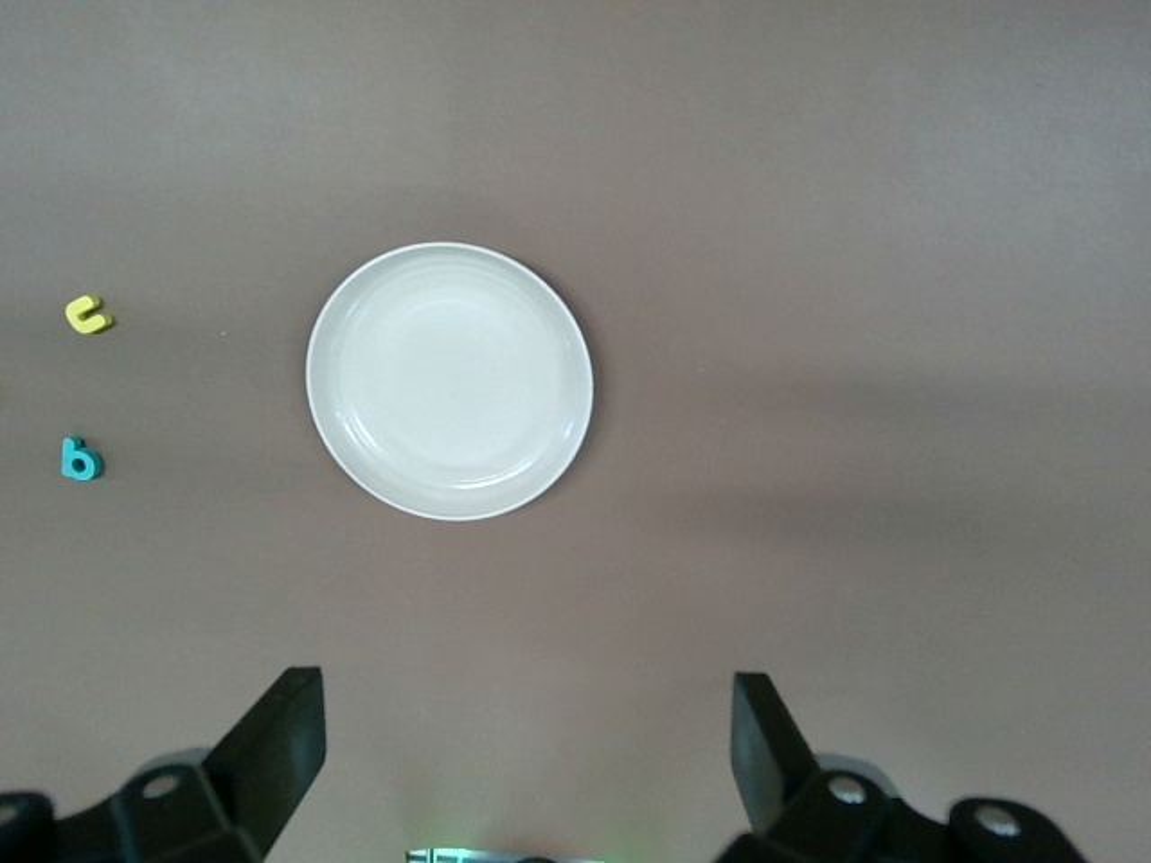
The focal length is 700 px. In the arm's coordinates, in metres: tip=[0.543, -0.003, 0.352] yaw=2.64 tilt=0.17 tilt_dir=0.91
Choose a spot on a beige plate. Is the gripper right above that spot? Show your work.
Beige plate: at (452, 382)
Going straight down, the gripper lands at: (572, 385)
Gap right in the image ≈ -0.088 m
Gap up in the image ≈ 0.001 m
Image right, in the arm's axes = (cos(yaw), sin(yaw)) = (cos(2.64), sin(2.64)) = (-0.877, 0.481)
Image up, in the arm's axes = (-sin(yaw), cos(yaw)) = (-0.481, -0.877)
Move = gap right × image right + gap up × image up = -0.088 × (-0.877, 0.481) + 0.001 × (-0.481, -0.877) = (0.077, -0.043) m
Goal = tip + move = (0.543, -0.003) + (0.077, -0.043) = (0.620, -0.046) m
Length of the move = √(0.077² + (-0.043)²) = 0.088 m
Lined up (within 0.02 m)? 0.088 ≥ 0.02, so no
